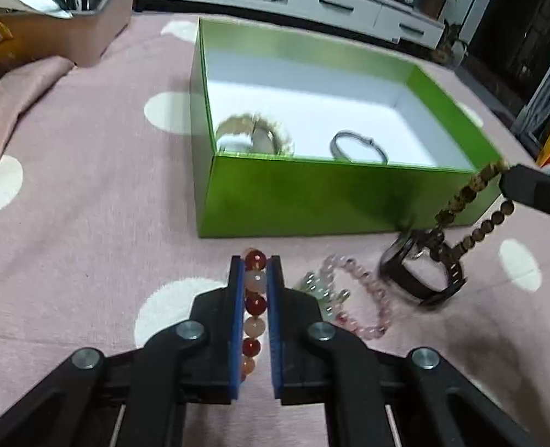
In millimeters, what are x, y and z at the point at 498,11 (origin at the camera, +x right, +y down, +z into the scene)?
(2030, -1746, 2029)

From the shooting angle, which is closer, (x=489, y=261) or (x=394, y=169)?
(x=394, y=169)

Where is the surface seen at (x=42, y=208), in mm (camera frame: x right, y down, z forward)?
(-157, -5, 189)

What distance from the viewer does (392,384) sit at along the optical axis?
0.072 metres

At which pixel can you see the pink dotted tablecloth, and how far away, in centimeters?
[62, 216], 19.2 centimeters

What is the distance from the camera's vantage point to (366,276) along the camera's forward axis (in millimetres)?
233

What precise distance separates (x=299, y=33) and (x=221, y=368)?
33.3 centimetres

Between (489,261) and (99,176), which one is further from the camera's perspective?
(489,261)

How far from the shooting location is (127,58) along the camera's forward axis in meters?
0.330

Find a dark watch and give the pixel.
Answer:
(424, 271)

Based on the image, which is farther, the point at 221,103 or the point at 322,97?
the point at 322,97

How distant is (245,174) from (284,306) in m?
0.098

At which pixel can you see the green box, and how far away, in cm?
(341, 194), 21.0 cm

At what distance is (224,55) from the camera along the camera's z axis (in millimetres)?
314

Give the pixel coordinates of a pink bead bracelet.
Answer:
(363, 293)

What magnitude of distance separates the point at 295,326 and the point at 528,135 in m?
2.517

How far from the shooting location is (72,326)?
0.509 ft

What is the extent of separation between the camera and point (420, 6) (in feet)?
6.338

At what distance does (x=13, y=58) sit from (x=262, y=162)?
30.3 cm

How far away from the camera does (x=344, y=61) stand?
1.145 ft

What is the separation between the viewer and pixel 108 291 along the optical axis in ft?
0.576
